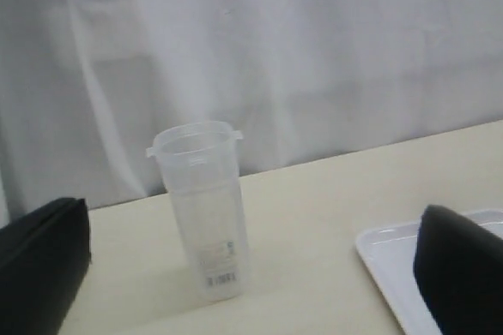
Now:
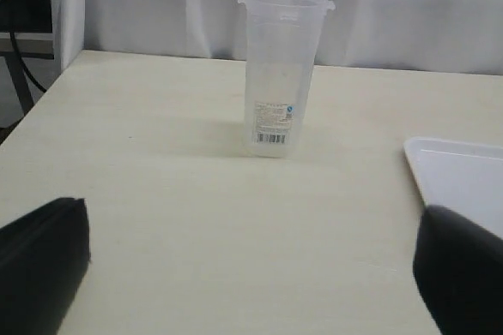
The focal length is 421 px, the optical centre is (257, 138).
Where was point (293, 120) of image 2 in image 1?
[237, 254]
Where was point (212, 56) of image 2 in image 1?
[147, 193]
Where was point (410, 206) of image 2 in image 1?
[378, 312]
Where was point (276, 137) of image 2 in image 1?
[226, 276]
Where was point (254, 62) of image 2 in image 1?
[180, 210]
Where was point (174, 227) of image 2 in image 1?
out of view
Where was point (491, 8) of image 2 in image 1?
[393, 81]
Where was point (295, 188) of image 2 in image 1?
[258, 329]
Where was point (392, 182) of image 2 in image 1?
[355, 289]
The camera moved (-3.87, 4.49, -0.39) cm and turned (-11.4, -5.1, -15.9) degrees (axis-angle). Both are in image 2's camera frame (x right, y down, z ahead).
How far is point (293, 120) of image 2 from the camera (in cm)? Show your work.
In image 1: (237, 254)
Lens distortion: small
Corrected for the turn = (237, 254) rotated by (11.4, 5.1, 15.9) degrees = (256, 164)
Parallax in y = 164 - 120 = 44 px
Pixels from centre = 164 - 138 = 26 px
Depth = (focal length * move down - pixels from centre * move ahead) / parallax = (421 * 4.49 - 26 * (-0.39)) / 44 = (1890.29 - (-10.14)) / 44 = 1900.43 / 44 = 43.2 cm
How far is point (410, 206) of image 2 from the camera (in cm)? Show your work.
In image 1: (378, 312)
Lens distortion: small
Corrected for the turn = (378, 312) rotated by (11.4, 5.1, 15.9) degrees = (370, 254)
Parallax in y = 254 - 206 = 48 px
Pixels from centre = 254 - 138 = 116 px
Depth = (focal length * move down - pixels from centre * move ahead) / parallax = (421 * 4.49 - 116 * (-0.39)) / 48 = (1890.29 - (-45.24)) / 48 = 1935.53 / 48 = 40.3 cm
